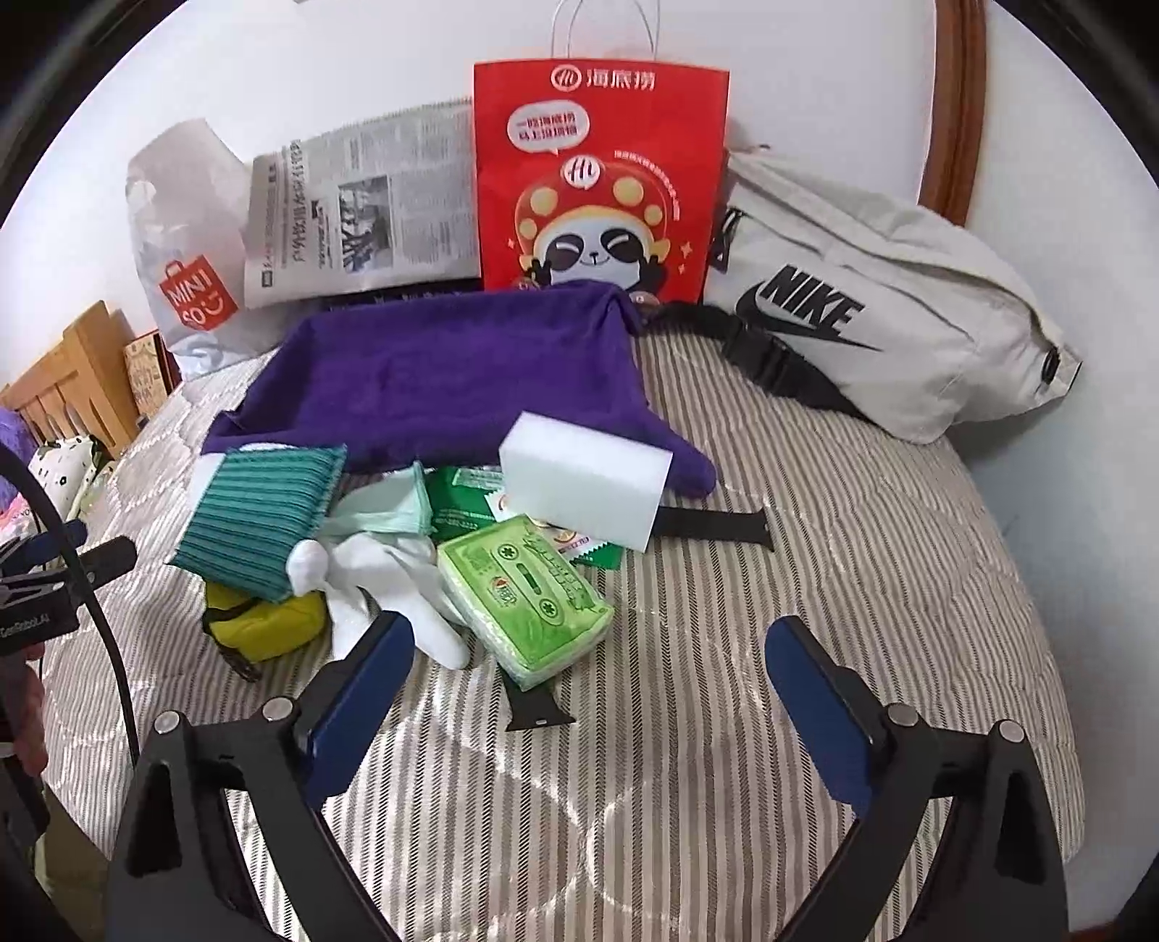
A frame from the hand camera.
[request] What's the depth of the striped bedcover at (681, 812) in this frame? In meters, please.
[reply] 0.152 meters
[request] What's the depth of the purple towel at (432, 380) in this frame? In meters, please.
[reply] 0.352 meters
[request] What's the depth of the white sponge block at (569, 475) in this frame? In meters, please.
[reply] 0.212 meters
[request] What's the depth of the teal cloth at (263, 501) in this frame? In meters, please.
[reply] 0.197 meters
